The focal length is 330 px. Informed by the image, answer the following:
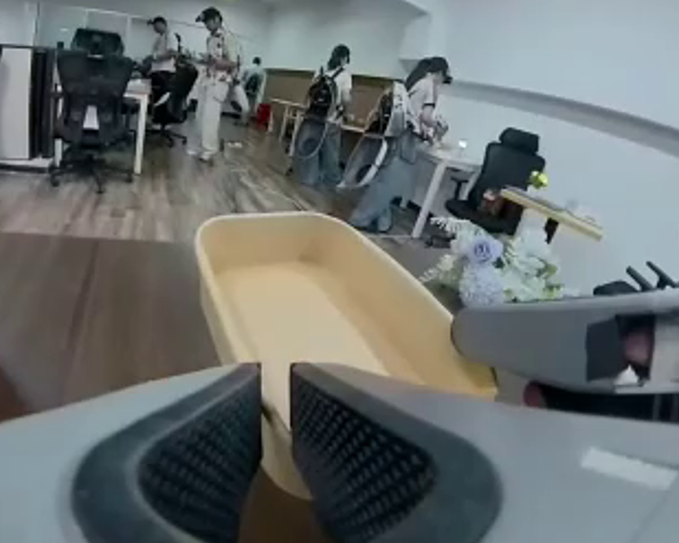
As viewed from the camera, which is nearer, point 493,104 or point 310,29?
point 493,104

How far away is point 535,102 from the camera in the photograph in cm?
228.4

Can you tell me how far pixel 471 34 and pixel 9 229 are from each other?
3733 millimetres

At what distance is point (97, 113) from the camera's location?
158.3cm

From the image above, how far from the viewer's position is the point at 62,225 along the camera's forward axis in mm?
1394

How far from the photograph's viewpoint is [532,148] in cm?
234.2

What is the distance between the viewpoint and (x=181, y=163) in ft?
9.386

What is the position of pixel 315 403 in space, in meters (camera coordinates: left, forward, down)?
(0.006, 0.099, 0.040)

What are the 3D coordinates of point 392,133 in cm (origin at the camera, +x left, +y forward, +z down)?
(-41.2, 229.7, -99.4)

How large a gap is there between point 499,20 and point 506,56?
33.2cm

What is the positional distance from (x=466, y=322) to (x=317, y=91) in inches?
130.86

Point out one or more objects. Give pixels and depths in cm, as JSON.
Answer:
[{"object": "container", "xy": [308, 308], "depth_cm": 19.0}]

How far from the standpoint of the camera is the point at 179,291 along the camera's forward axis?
29.3 cm

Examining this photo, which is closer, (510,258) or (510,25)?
(510,258)

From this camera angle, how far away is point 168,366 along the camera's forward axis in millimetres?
222

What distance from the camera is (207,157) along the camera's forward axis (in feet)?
10.418

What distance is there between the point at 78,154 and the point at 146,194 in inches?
28.53

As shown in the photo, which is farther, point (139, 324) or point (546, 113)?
point (546, 113)
